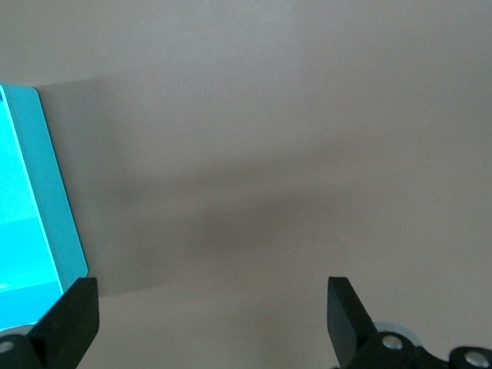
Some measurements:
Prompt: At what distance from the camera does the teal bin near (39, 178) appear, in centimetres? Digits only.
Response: 51.1

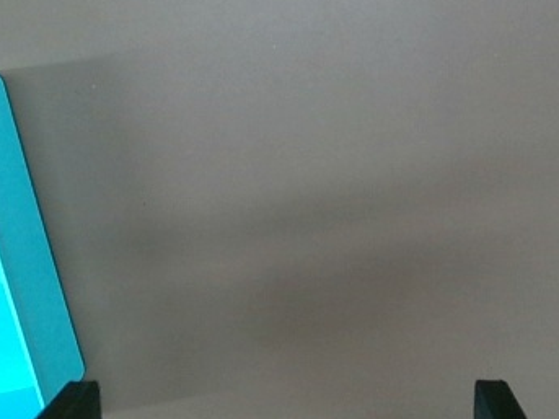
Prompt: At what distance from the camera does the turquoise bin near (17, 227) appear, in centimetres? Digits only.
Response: 52.9

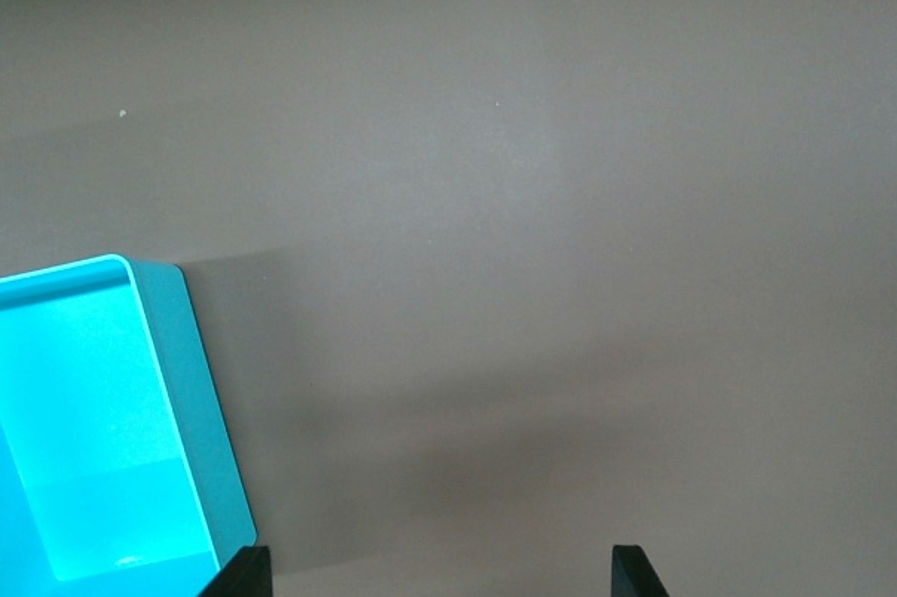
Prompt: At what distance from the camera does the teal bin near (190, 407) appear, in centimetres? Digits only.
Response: 51.9

